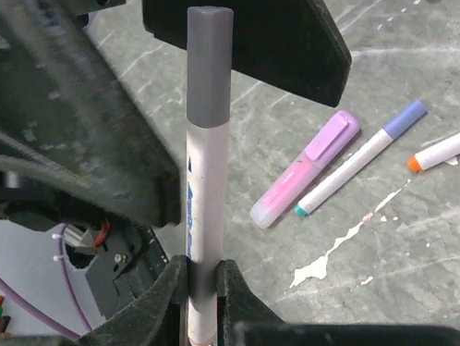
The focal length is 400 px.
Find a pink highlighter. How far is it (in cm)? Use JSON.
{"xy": [339, 129], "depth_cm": 31.0}
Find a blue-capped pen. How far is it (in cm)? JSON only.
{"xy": [416, 109], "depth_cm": 28.5}
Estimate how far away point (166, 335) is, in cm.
9.0
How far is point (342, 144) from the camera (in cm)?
31.5
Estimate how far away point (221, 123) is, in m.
0.114
